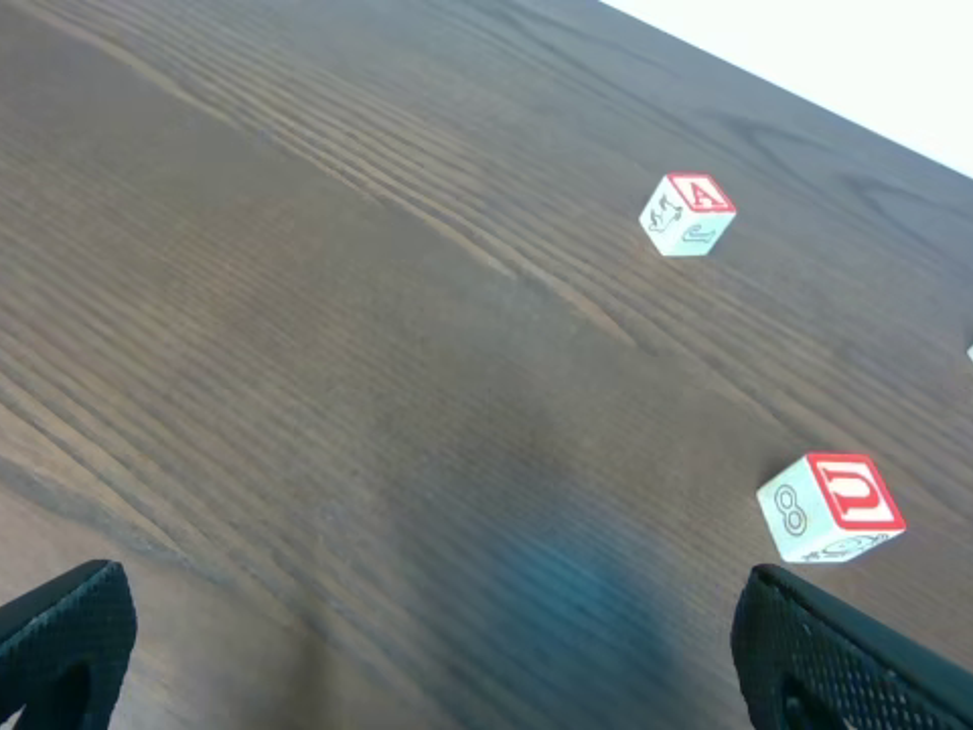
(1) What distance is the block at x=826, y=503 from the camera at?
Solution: 9.1 inches
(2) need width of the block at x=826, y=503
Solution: 1.7 inches
